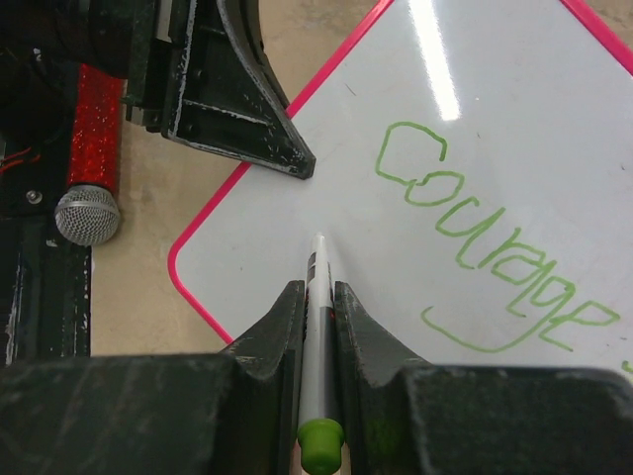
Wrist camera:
<question>For this photo, is the spot at pixel (315,296) or the spot at pixel (586,102) closer to the camera?</question>
<answer>the spot at pixel (315,296)</answer>
<question>Depth of the spot at pixel (57,191) from the viewer?</question>
<answer>about 38.2 cm</answer>
<question>The spot at pixel (44,85) — depth?</question>
<answer>about 38.4 cm</answer>
<question>Work out which of the spot at pixel (456,158) and the spot at pixel (265,324) is closer to the camera.</question>
<answer>the spot at pixel (265,324)</answer>
<question>What's the range from the camera to the spot at pixel (190,315)?</question>
<answer>about 35.0 cm</answer>
<question>For the log: distance between the spot at pixel (315,296) and the spot at pixel (586,102)?</question>
<answer>about 16.5 cm</answer>
<question>Distance of the spot at pixel (456,158) relative to the spot at pixel (190,315)?</question>
<answer>about 26.2 cm</answer>
